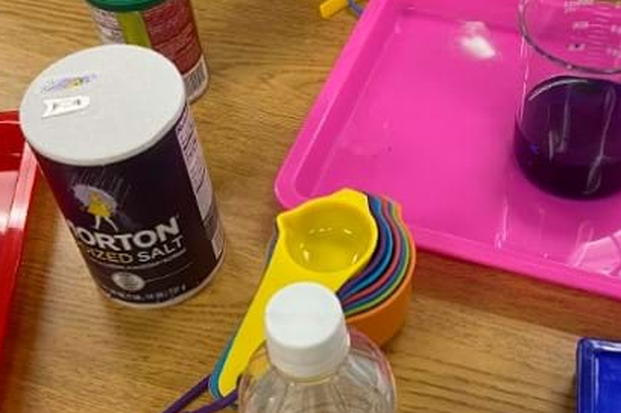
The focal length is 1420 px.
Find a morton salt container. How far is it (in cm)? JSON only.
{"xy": [126, 170], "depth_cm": 67.1}
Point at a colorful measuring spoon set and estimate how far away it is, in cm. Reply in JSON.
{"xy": [325, 258], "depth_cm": 73.9}
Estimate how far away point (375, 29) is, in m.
0.915
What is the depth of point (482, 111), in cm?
88.0
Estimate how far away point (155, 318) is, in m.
0.767
